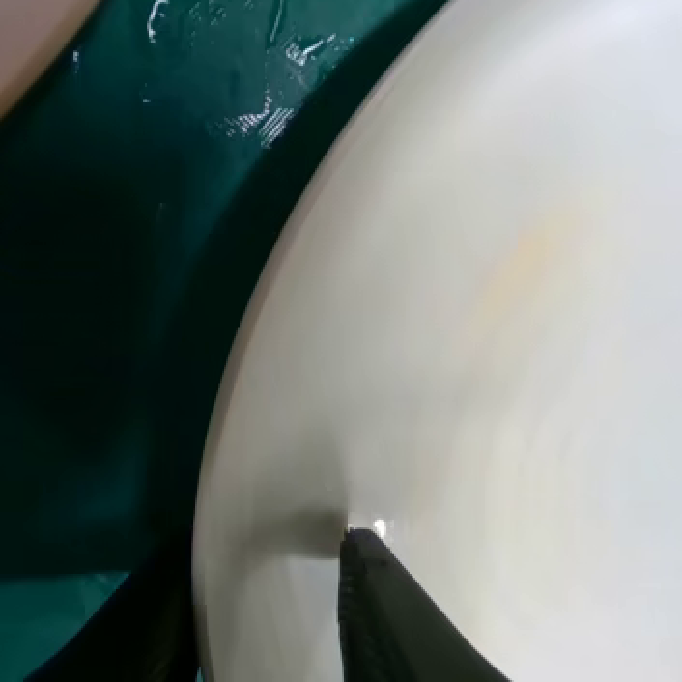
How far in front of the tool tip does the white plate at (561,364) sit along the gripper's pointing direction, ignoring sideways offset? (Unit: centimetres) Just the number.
2.5

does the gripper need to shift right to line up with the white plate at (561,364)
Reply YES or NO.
YES

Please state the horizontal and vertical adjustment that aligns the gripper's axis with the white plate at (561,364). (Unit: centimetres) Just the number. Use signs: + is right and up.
(5.1, 2.0)

